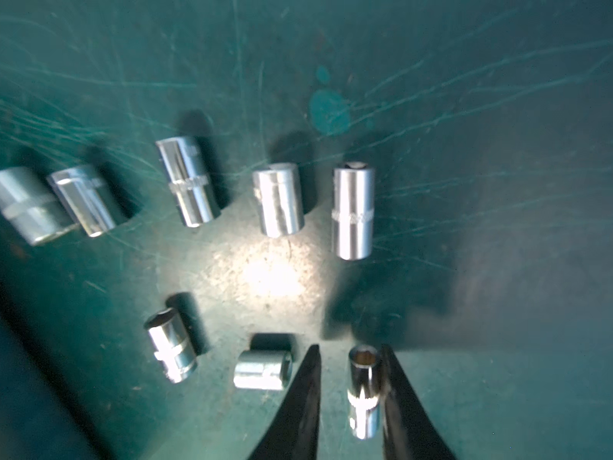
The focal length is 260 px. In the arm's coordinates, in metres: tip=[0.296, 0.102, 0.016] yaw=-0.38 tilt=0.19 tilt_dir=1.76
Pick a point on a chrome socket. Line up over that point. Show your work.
Chrome socket: pixel (364, 394)
Going straight down, the gripper lands at: (343, 370)
Gap right in the picture ≈ 0.008 m
Gap up in the picture ≈ -0.001 m
Picture right, in the arm's axes = (cos(yaw), sin(yaw)) = (cos(-0.38), sin(-0.38)) = (0.929, -0.371)
Picture up, in the arm's axes = (-sin(yaw), cos(yaw)) = (0.371, 0.929)
Move = gap right × picture right + gap up × picture up = 0.008 × (0.929, -0.371) + (-0.001) × (0.371, 0.929) = (0.007, -0.004) m
Target = tip + move = (0.296, 0.102) + (0.007, -0.004) = (0.303, 0.098) m
Length of the move = √(0.007² + (-0.004)²) = 0.008 m
Lined up before moving (within 0.02 m)? 0.008 < 0.02, so yes
